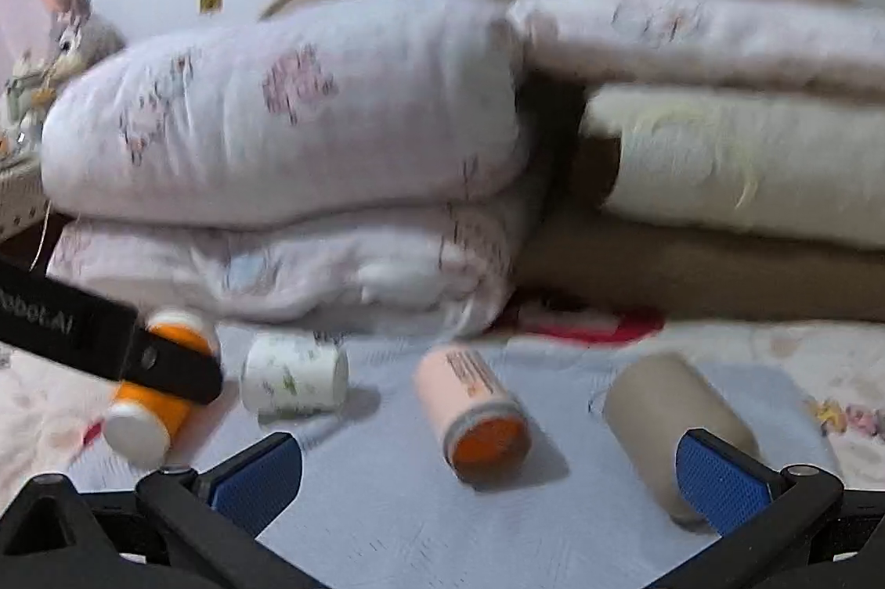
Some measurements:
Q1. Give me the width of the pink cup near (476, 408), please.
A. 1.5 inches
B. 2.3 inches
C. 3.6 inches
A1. B. 2.3 inches

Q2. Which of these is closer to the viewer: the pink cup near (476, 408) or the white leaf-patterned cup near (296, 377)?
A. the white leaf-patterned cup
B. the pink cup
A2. B. the pink cup

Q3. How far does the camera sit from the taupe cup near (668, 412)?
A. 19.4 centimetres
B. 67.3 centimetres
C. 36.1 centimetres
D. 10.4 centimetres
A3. C. 36.1 centimetres

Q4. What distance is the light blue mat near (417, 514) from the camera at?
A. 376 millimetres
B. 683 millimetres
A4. A. 376 millimetres

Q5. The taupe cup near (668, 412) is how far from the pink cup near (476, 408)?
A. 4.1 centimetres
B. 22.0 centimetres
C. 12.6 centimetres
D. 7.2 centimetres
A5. C. 12.6 centimetres

